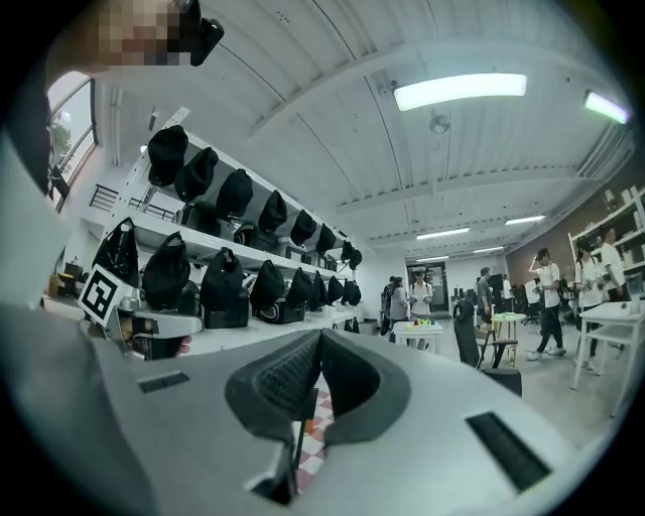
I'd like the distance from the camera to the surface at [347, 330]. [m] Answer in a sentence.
The surface at [347, 330] appears at a camera distance of 1.386 meters.
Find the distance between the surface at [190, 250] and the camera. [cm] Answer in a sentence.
The range from the camera to the surface at [190, 250] is 57.0 centimeters.
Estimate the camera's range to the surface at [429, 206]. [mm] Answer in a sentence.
In this image, the depth of the surface at [429, 206] is roughly 2558 millimeters.
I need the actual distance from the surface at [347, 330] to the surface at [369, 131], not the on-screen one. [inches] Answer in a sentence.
The distance from the surface at [347, 330] to the surface at [369, 131] is 82.6 inches.
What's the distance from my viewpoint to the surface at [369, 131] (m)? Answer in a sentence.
In camera coordinates, the surface at [369, 131] has a depth of 1.347 meters.
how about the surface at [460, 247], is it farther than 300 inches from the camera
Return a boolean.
False
